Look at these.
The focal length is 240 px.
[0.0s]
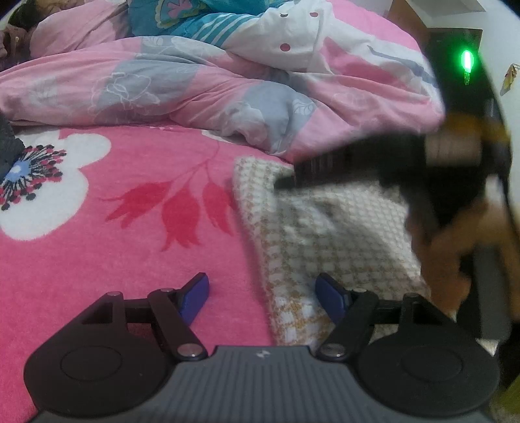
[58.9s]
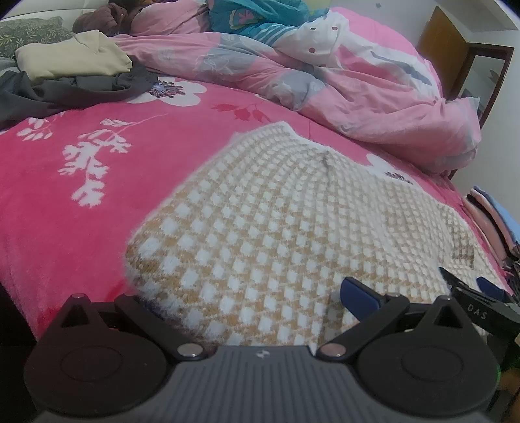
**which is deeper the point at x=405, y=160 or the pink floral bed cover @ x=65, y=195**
the point at x=405, y=160

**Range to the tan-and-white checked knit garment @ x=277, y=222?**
168 mm

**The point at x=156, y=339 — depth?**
63 mm

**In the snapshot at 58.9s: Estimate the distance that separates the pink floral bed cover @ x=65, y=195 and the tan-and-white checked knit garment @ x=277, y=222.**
174 mm

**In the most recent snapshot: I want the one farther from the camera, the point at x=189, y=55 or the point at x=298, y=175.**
the point at x=189, y=55

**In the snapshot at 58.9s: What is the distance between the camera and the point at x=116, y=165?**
198 mm

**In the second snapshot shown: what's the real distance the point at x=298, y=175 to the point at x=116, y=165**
176 mm

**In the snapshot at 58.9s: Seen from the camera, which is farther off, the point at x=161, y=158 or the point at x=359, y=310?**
the point at x=161, y=158

